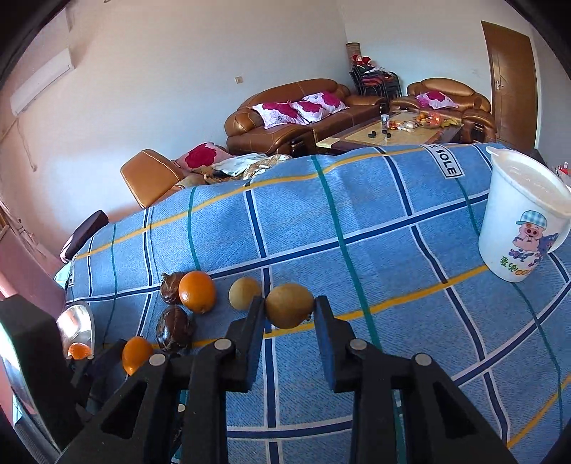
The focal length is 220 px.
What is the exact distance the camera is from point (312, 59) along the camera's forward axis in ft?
8.638

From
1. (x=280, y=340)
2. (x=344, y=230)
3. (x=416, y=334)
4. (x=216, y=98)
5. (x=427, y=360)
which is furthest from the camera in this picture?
(x=216, y=98)

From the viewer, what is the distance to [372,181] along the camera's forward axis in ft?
0.687

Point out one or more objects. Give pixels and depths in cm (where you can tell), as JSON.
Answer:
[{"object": "low coffee table", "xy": [392, 134], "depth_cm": 128.0}, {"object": "yellow-brown fruit", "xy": [289, 305], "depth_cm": 10.7}, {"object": "blue plaid cloth", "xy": [392, 250], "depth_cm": 19.0}, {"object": "white plastic bucket", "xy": [517, 221]}, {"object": "wooden door", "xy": [514, 85]}]

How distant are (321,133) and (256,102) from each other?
90.7 centimetres

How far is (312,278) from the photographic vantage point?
0.194m

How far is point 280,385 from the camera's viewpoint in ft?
0.416

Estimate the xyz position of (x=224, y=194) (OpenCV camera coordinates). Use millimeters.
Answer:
(-67, -41, 231)

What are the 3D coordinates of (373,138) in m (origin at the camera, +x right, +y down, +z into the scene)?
(0.580, -0.627, 1.281)

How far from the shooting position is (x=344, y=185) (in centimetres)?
21.2

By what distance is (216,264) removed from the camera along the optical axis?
0.751 ft

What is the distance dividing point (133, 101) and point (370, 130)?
2.262 meters

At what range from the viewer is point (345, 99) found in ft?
9.048

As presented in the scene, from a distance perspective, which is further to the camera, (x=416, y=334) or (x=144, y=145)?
(x=144, y=145)

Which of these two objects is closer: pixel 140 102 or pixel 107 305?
pixel 107 305

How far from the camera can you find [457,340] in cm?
10.8

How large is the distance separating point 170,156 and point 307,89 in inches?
76.50

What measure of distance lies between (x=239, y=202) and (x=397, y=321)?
0.186 m
